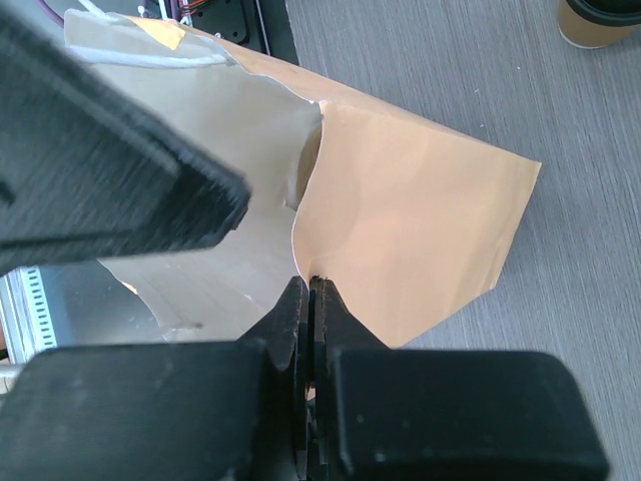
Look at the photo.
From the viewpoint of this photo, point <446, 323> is 42 centimetres away.
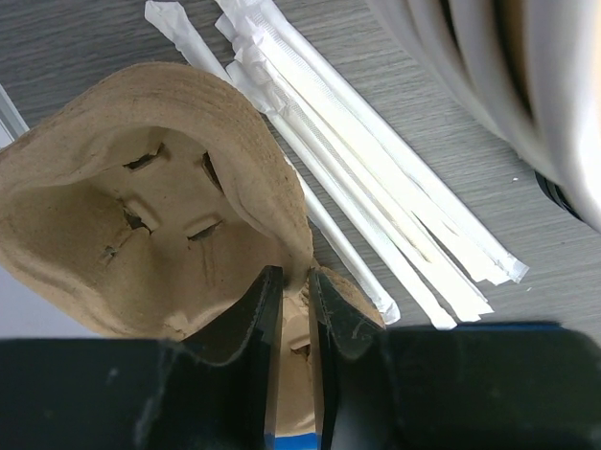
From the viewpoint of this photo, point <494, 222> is 23 centimetres away.
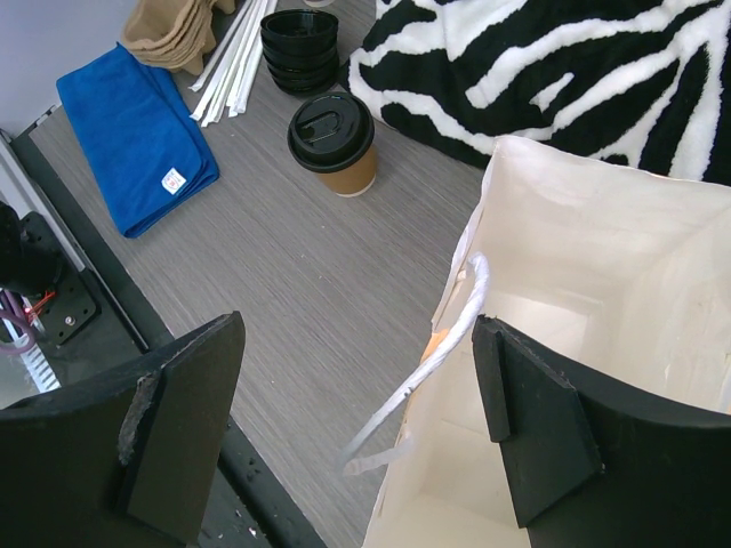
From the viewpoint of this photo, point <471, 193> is 49 centimetres away.
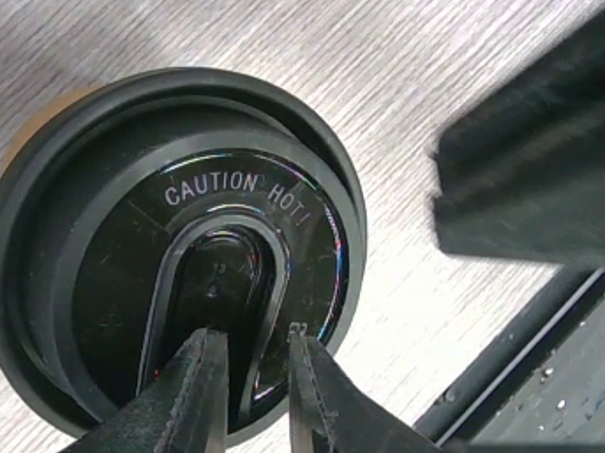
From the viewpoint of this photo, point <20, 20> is 20 centimetres away.
